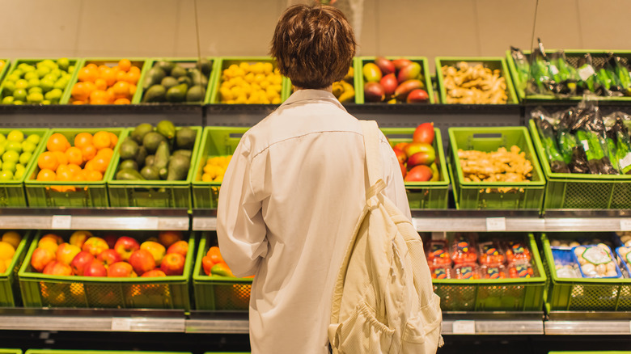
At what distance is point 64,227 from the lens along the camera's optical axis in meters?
2.64

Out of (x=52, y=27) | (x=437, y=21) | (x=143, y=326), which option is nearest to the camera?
(x=143, y=326)

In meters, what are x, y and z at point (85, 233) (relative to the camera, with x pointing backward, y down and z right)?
(-2.91, 0.29, -1.17)

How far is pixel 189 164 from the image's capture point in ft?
8.98

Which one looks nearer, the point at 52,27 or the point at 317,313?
the point at 317,313

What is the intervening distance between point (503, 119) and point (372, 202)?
1609mm

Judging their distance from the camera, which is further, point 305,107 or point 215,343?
point 215,343

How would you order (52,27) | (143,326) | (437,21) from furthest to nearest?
(437,21)
(52,27)
(143,326)

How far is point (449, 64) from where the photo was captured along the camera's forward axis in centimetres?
325

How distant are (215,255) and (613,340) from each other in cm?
214

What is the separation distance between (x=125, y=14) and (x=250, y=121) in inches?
52.1

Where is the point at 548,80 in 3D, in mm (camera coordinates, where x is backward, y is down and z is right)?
(-2930, -493, 1187)

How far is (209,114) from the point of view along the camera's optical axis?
117 inches

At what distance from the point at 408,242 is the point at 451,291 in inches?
42.5

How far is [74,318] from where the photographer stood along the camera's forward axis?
2.71m

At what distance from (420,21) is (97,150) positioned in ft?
8.58

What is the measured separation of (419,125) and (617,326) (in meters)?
1.30

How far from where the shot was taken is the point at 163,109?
2973 mm

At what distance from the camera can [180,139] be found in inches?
112

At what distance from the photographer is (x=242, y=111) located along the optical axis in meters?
2.95

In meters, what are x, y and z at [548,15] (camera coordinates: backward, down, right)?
(-3.14, -0.88, 1.27)

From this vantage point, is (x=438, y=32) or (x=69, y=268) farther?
(x=438, y=32)

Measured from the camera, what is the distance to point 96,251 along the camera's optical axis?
281cm
